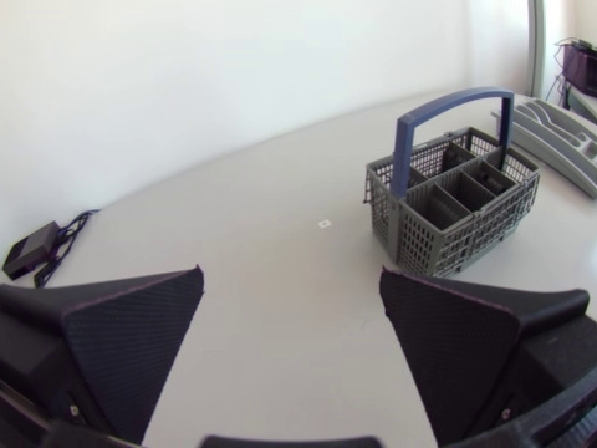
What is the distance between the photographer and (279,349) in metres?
0.320

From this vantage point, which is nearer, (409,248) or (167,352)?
(167,352)

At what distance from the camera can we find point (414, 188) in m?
0.306

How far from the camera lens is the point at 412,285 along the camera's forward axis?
0.276 feet

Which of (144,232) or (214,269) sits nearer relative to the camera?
(214,269)

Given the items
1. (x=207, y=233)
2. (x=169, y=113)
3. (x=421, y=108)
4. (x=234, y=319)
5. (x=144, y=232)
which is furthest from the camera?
(x=169, y=113)

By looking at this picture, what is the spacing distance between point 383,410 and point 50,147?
35.18 inches

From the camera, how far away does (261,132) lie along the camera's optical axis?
0.733 metres

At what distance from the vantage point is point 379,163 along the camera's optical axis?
35.7 cm

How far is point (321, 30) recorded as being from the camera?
0.609 metres

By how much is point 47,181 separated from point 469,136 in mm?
1013

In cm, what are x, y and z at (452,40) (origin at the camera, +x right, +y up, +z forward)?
(54.9, 62.9, 72.6)

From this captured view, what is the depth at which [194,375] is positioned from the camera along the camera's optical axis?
30.6 cm

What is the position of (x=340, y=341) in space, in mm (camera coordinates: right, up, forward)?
(50, -140, 313)

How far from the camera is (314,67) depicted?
2.196 feet

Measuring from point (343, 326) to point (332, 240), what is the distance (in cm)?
14.6

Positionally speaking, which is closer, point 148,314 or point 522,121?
point 148,314

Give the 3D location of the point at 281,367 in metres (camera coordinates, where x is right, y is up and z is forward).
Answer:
(-0.019, -0.170, 0.302)

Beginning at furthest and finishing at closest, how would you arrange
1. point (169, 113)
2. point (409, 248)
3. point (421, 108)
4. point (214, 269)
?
point (169, 113)
point (214, 269)
point (409, 248)
point (421, 108)

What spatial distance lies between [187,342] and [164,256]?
195 mm

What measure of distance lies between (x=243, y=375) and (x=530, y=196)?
1.463 feet

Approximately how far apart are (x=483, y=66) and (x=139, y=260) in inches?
51.86

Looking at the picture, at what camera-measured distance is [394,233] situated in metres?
0.335
